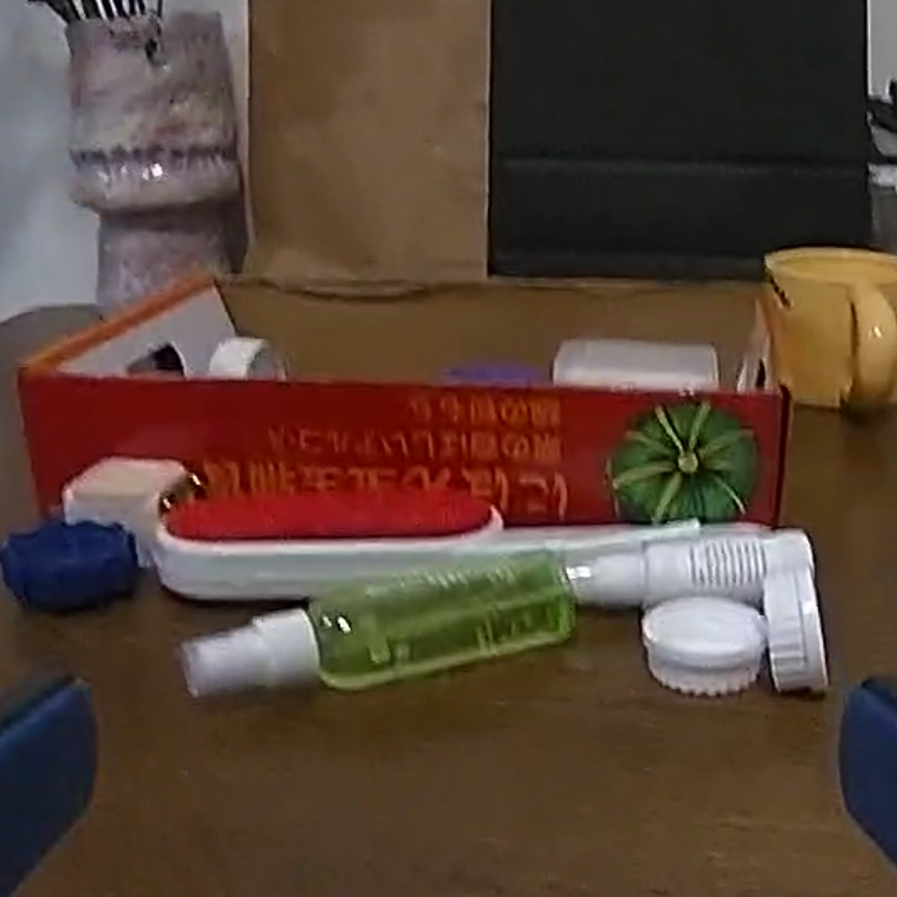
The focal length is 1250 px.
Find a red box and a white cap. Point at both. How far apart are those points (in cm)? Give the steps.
Red box: pixel (362, 414), depth ≈ 49.7 cm
White cap: pixel (706, 649), depth ≈ 38.4 cm
Gap across the image ≈ 13.8 cm
Depth gap = 49.7 - 38.4 = 11.3 cm
Distance = √(gap across the image² + depth gap²) = √(13.8² + 11.3²) = 17.8 cm
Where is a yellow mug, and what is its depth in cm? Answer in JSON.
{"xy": [847, 316], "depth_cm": 66.3}
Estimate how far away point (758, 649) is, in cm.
38.4
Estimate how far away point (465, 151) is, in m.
0.87
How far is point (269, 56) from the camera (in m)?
0.93
